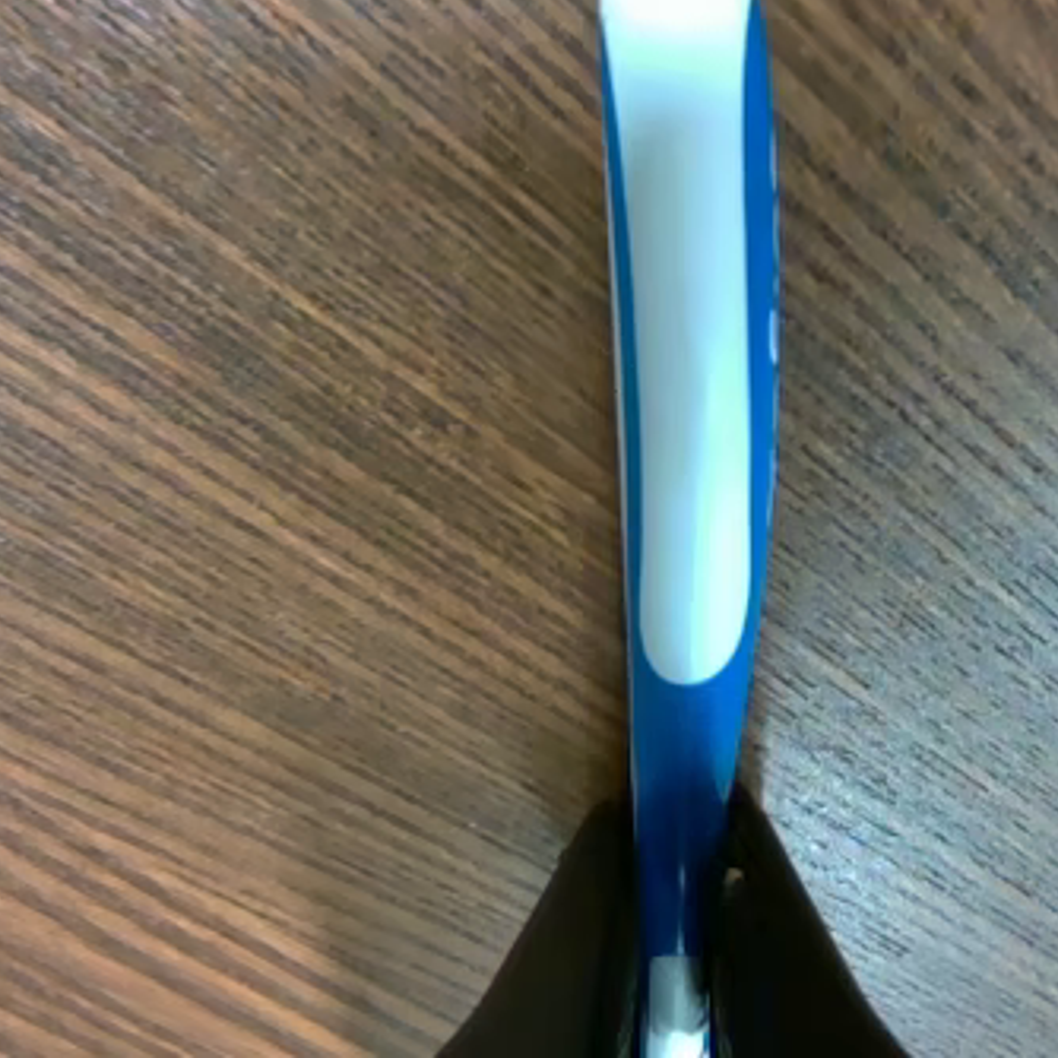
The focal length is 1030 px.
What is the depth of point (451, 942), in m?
0.103
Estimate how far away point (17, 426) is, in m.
0.074
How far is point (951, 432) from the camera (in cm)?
7.6
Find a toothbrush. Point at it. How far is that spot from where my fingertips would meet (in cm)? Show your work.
Where the fingertips would meet: at (674, 855), depth ≈ 9.5 cm
Toothbrush: at (679, 14), depth ≈ 6.0 cm
Ahead = object depth − fingertip depth = 6.0 − 9.5 = -3.5 cm
Right of the fingertips ≈ 0.1 cm
Down from the fingertips ≈ -6.2 cm
Distance = √(ahead² + right² + down²) = √((-3.5)² + 0.1² + (-6.2)²) = 7.1 cm
